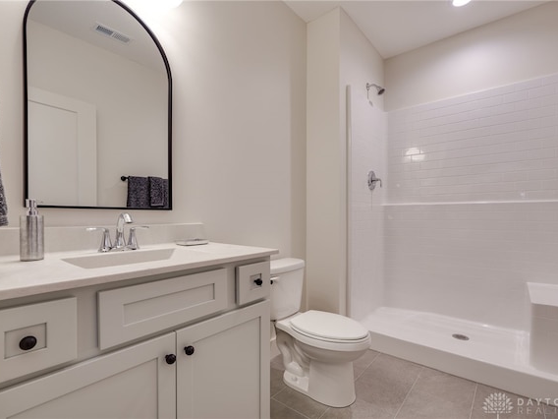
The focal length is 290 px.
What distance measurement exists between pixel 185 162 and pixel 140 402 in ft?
3.49

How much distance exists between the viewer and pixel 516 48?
7.71 ft

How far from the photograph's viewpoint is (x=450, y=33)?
258 cm

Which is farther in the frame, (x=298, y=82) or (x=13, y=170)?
(x=298, y=82)

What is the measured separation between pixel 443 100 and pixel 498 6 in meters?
0.72

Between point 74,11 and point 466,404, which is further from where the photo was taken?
point 466,404

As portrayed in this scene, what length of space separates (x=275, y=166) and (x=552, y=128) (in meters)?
2.08

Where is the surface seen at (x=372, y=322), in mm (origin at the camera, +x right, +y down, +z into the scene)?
(765, 917, 2403)

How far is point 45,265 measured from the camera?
2.74ft

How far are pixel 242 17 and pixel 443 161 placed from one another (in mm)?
2036

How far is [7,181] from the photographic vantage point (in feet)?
3.32

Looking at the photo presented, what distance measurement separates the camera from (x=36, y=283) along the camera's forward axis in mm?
617

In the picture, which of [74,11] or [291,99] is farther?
[291,99]

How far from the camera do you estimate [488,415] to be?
1511 millimetres

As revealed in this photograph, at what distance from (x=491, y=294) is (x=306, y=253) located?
1520 mm

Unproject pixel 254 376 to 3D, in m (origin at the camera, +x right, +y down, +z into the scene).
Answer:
(-0.09, 0.64, 1.13)

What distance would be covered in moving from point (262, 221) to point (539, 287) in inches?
79.2

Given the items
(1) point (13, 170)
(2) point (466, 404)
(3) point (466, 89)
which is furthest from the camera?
(3) point (466, 89)

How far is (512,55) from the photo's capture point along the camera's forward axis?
7.76 feet

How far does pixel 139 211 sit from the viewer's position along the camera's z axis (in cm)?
136

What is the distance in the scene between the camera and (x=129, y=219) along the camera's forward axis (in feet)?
3.82

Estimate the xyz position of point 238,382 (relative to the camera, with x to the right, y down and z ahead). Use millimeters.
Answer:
(-147, 621, 1059)

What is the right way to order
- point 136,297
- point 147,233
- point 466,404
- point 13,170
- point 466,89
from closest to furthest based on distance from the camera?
1. point 136,297
2. point 13,170
3. point 147,233
4. point 466,404
5. point 466,89
